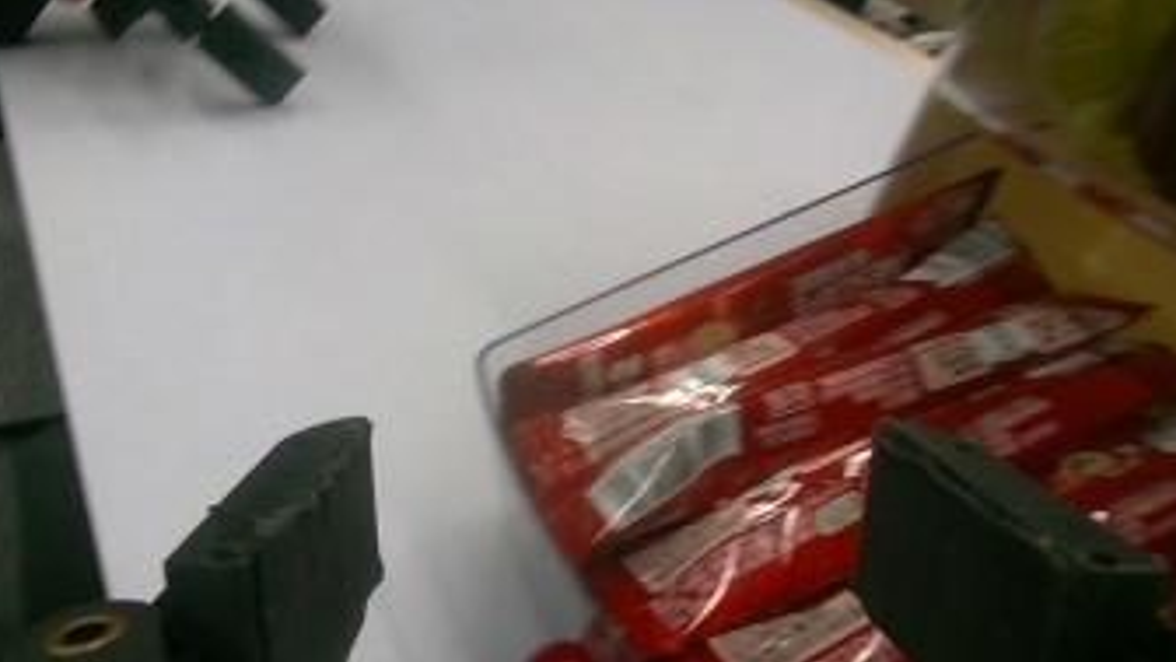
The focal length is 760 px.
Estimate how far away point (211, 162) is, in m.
0.300
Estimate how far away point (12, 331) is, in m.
0.893
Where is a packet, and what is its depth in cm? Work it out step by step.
Pixel: (792, 285)
Edge pixels: (740, 274), (763, 329)
Size in the image = sqrt((763 - 740)**2 + (329 - 274)**2) = 60 px
Real size ~ 1.4 cm
Distance = focal length * real size / size in the image = 760 * 1.4 / 60 = 17.7 cm
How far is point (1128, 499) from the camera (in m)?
0.150
